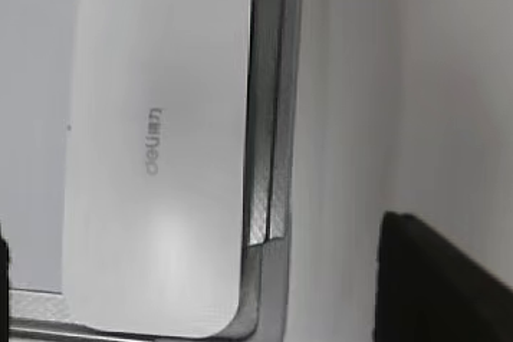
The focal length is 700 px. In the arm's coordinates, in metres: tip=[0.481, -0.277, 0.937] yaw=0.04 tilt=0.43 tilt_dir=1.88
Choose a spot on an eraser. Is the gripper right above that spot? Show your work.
Eraser: at (155, 144)
Going straight down, the gripper lands at: (224, 187)
Offset right in the picture ≈ -0.023 m
Offset up in the picture ≈ 0.015 m
Picture right, in the arm's axes = (cos(yaw), sin(yaw)) = (cos(0.04), sin(0.04)) = (0.999, 0.040)
Picture up, in the arm's axes = (-sin(yaw), cos(yaw)) = (-0.040, 0.999)
Move = offset right × picture right + offset up × picture up = -0.023 × (0.999, 0.040) + 0.015 × (-0.040, 0.999) = (-0.024, 0.014) m
New position = tip + move = (0.481, -0.277) + (-0.024, 0.014) = (0.457, -0.263) m
Length of the move = √((-0.024)² + 0.014²) = 0.028 m
Lined up (within 0.02 m)? 0.028 ≥ 0.02, so no
